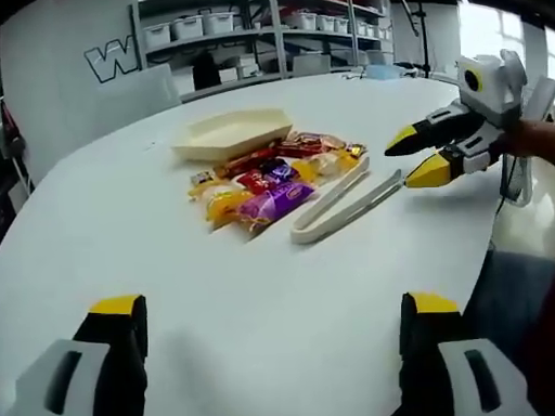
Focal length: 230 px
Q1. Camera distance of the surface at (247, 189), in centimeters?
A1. 23.2 cm

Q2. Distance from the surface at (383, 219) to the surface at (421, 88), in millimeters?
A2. 1012 mm

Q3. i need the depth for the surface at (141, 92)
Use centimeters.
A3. 87.9 cm

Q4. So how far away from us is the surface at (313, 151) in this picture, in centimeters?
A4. 28.7 cm

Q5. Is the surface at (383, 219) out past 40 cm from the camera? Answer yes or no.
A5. no

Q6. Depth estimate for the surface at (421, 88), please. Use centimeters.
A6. 80.2 cm

